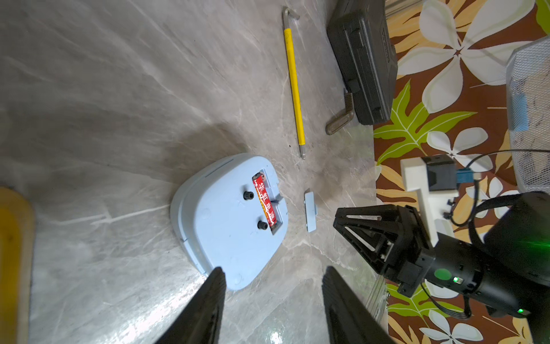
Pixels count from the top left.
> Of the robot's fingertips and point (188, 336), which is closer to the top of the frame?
The robot's fingertips are closer to the top edge than point (188, 336).
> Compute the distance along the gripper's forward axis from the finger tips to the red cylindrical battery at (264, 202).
I'd say 3.1 inches.
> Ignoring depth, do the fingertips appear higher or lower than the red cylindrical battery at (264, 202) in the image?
In the image, the fingertips appear lower than the red cylindrical battery at (264, 202).
